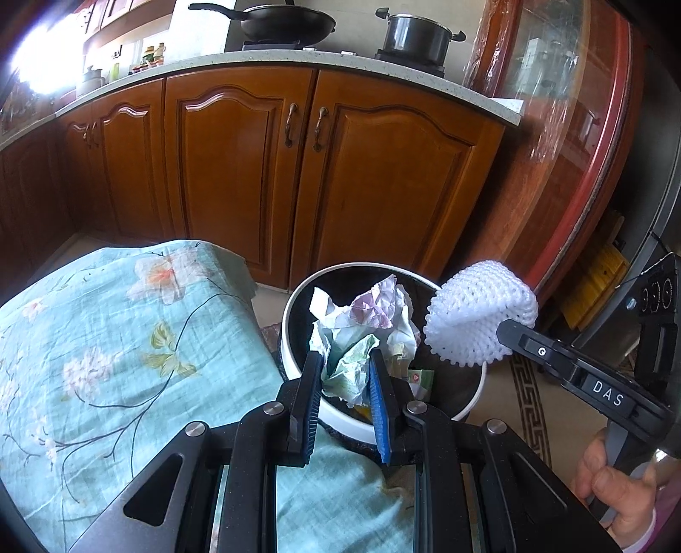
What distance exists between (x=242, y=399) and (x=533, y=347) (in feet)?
0.687

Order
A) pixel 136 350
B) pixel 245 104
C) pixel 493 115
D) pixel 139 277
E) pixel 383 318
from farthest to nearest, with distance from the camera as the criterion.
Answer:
pixel 245 104 > pixel 493 115 > pixel 139 277 > pixel 136 350 > pixel 383 318

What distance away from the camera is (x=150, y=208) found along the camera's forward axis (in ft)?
2.422

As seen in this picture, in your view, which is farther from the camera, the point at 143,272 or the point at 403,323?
the point at 143,272

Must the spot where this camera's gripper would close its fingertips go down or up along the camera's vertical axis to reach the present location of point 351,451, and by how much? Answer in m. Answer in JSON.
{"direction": "down", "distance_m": 0.090}

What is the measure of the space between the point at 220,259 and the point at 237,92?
469mm

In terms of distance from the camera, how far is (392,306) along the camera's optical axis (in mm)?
140

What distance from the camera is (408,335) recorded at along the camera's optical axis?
136 millimetres

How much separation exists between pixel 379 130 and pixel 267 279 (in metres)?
0.586

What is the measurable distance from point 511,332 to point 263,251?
763 mm

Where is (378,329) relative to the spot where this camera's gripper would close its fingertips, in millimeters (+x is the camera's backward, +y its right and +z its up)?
(-2, 19, 15)

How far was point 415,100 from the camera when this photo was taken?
460mm

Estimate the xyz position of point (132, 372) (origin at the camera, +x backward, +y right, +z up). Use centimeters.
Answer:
(-17.7, -18.9, -7.5)

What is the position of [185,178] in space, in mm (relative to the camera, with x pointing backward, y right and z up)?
(-655, -474, 339)

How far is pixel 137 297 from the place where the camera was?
23.9 centimetres

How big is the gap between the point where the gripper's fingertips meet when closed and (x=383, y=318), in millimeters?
30

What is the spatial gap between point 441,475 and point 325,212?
69.3 centimetres

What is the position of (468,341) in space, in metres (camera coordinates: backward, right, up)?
(-0.154, 0.080, -0.032)

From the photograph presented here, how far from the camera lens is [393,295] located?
0.144 meters

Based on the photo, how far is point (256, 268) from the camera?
33.48 inches

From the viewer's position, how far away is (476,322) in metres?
0.147

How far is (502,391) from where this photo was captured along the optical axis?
84.7 cm

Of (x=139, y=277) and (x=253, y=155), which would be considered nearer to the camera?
(x=139, y=277)

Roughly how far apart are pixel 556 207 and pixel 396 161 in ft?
1.332

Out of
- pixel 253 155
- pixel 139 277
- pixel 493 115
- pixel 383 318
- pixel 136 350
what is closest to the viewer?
pixel 383 318

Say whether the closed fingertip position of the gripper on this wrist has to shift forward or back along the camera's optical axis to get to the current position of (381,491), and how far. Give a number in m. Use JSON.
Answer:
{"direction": "forward", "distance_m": 0.027}

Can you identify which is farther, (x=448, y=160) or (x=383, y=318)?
(x=448, y=160)
